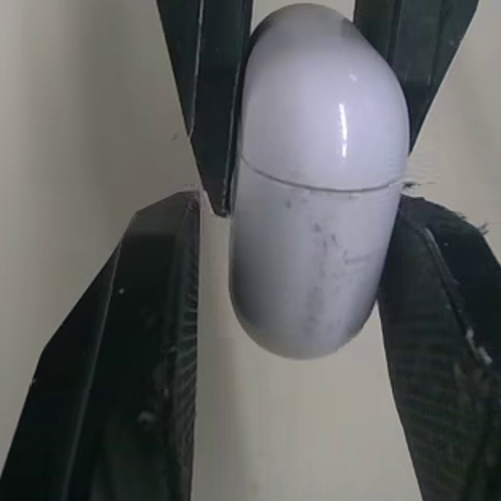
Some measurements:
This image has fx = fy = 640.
Let me know the length of the earbud case at pixel (312, 194). -> about 0.044 m
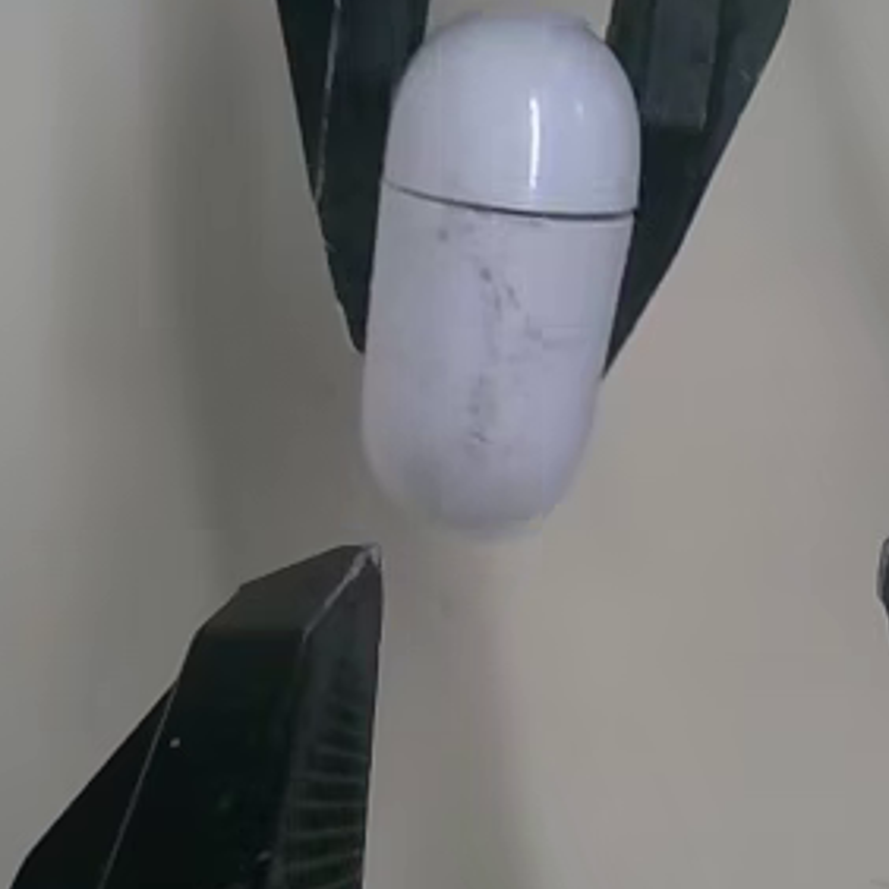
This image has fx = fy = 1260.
Let me know the length of the case at pixel (496, 275). -> about 0.041 m
